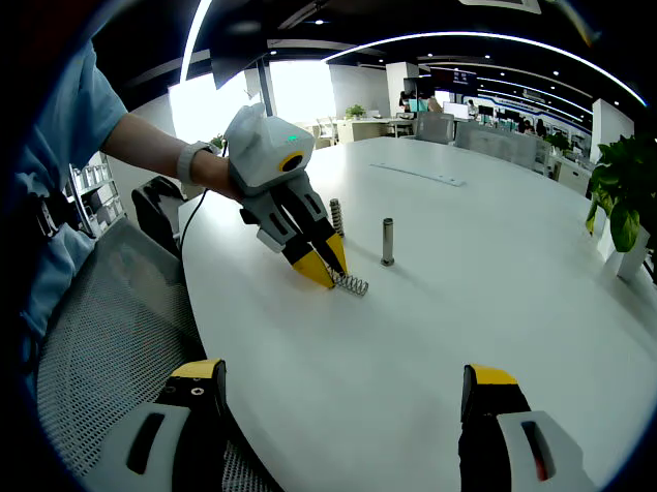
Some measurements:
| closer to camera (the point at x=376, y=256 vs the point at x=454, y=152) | the point at x=376, y=256 |
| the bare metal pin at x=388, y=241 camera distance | 0.237 meters |
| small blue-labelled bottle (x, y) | not visible |
